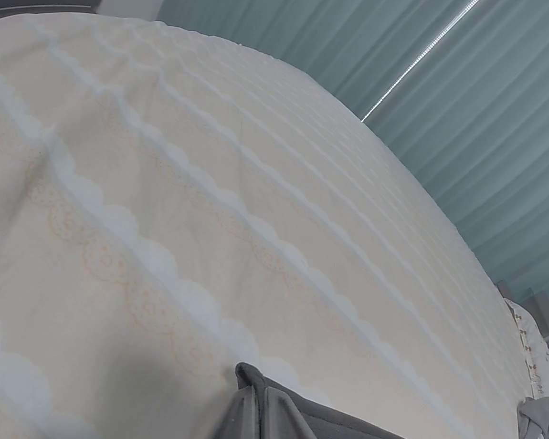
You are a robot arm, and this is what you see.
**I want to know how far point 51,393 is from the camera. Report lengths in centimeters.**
That's 5.2 centimeters.

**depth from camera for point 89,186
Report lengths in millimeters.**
It's about 115 millimeters away.

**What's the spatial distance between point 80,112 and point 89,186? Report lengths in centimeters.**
Approximately 7.9 centimeters.

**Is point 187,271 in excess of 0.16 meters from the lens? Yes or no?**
No.

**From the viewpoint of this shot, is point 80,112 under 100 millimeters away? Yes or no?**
No.

